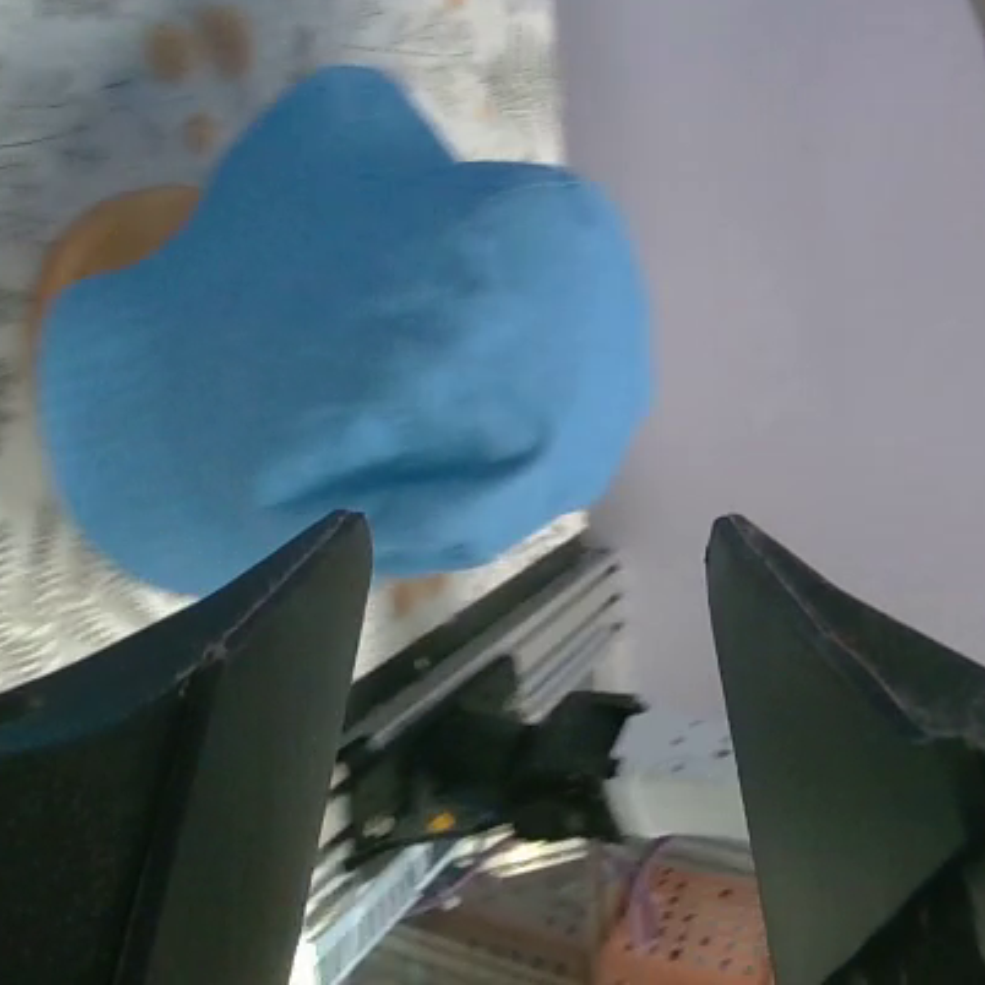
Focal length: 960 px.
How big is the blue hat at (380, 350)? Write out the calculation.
Real size: about 22.2 cm
Edge pixels: (131, 572), (576, 177)
Apparent size = sqrt((576 - 131)^2 + (572 - 177)^2) = 595 px
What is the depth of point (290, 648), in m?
0.108
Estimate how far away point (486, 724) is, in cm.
63.7
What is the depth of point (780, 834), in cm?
10.7
